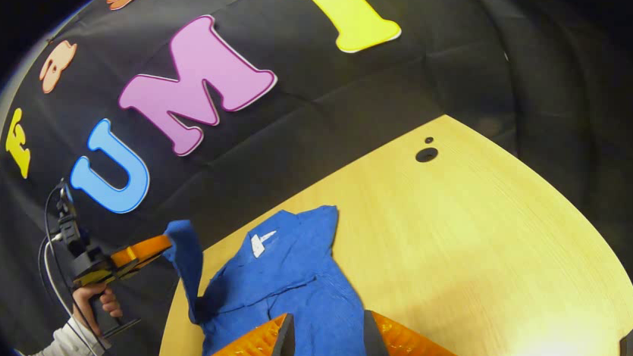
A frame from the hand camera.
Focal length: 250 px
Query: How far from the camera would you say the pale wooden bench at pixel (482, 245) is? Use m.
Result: It's roughly 0.276m from the lens.
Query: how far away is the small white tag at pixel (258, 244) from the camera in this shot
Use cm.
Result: It's roughly 62.5cm from the lens.
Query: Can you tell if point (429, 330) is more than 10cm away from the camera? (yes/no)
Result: yes
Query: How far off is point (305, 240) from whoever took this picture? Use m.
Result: About 0.502m from the camera.
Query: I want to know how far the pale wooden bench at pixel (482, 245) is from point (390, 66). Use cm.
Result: Around 48.9cm.
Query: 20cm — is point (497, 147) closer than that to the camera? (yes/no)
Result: no
